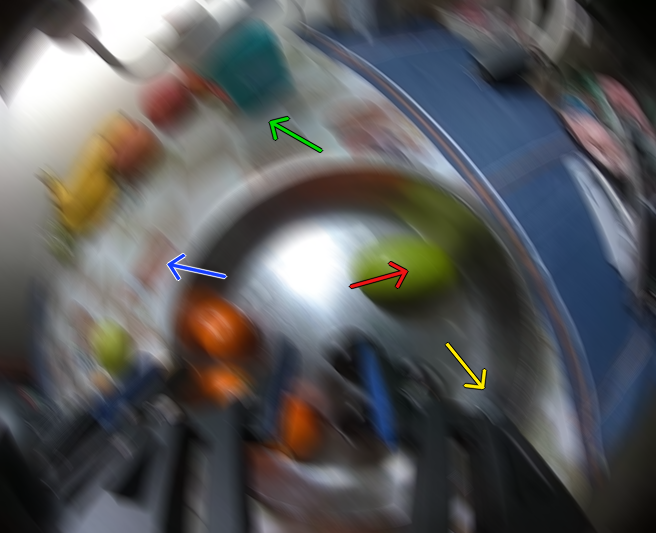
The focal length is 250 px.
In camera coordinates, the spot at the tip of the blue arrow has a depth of 20.3 cm.
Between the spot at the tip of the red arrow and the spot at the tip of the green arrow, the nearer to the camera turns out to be the spot at the tip of the red arrow.
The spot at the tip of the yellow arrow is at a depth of 12.4 cm.
